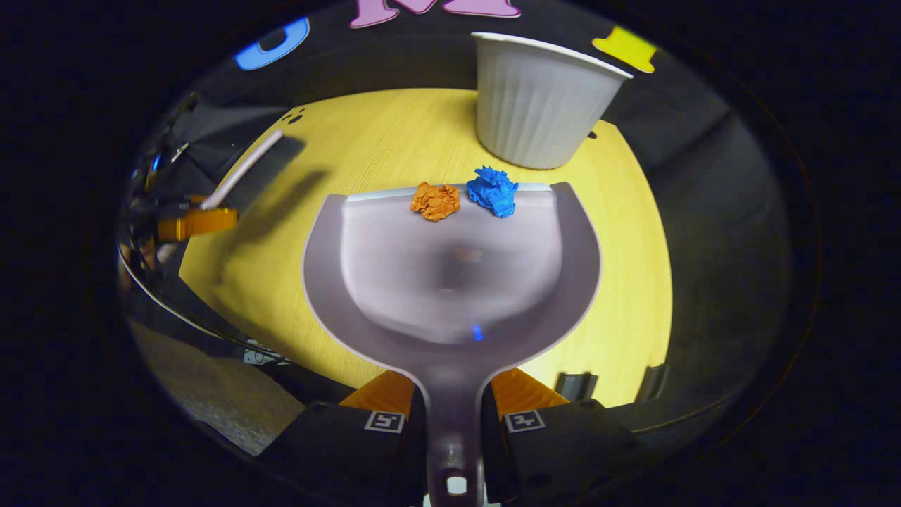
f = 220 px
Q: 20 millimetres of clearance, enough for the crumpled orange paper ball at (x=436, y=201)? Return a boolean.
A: False
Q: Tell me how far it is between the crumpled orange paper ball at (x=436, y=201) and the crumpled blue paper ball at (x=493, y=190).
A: 47 millimetres
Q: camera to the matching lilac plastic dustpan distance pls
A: 171 millimetres
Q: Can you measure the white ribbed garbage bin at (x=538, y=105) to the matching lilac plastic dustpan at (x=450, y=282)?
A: 215 millimetres
